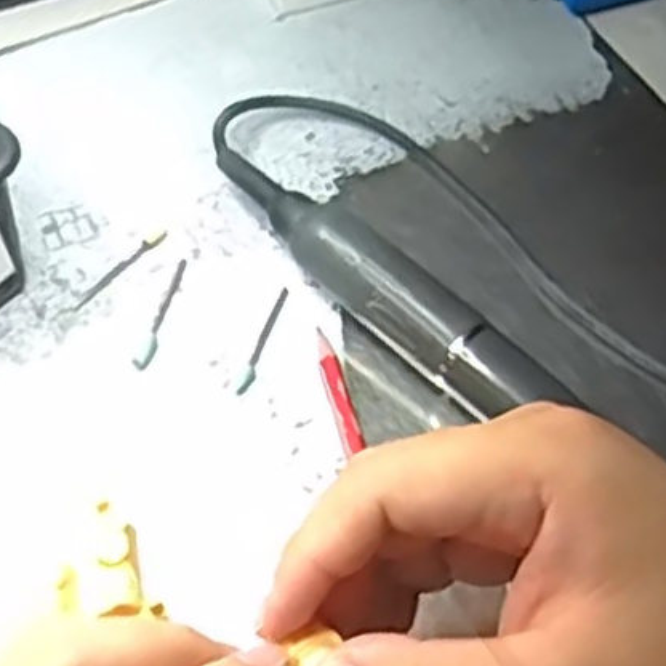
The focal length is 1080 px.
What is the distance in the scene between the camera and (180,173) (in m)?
0.433

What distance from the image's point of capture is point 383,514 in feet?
0.762

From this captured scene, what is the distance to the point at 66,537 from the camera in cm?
33.7

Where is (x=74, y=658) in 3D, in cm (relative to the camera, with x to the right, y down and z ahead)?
(-5.0, 6.3, 20.9)

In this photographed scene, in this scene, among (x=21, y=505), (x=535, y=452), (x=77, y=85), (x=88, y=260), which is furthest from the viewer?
(x=77, y=85)

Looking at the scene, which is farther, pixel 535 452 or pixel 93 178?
pixel 93 178

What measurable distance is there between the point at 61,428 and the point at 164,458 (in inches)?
1.47

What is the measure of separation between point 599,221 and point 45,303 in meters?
0.210

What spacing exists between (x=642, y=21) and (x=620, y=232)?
0.408 ft

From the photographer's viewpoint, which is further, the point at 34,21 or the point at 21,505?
the point at 34,21

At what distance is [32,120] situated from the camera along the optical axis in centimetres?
45.6

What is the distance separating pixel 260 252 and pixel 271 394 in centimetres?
6.4

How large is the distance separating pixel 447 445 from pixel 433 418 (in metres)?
0.130

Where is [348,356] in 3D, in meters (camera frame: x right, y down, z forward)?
(0.005, 0.008, 0.378)

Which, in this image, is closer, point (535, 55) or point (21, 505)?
point (21, 505)

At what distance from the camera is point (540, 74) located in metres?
0.464

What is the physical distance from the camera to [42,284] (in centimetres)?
40.2

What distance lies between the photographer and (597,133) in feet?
1.455

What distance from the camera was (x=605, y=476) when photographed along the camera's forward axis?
23.1cm

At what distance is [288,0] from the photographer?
1.579ft

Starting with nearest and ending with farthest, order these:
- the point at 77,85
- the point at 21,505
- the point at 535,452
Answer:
the point at 535,452 → the point at 21,505 → the point at 77,85

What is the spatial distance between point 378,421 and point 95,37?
0.234 m

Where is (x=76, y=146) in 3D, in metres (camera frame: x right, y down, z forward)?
(-0.103, -0.075, 0.445)
